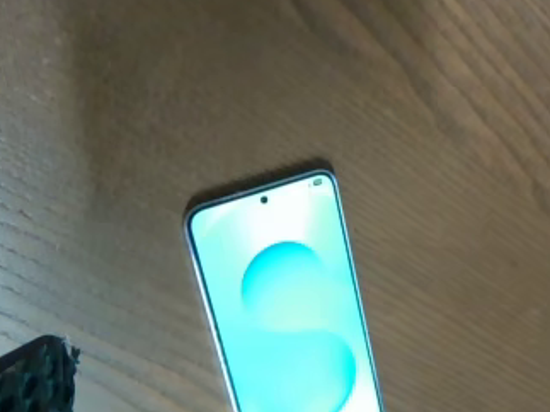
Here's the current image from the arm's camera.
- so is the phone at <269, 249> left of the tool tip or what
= yep
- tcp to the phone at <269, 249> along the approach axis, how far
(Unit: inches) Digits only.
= 5.2
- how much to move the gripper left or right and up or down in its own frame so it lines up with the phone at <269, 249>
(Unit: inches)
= left by 1.1 / down by 2.5
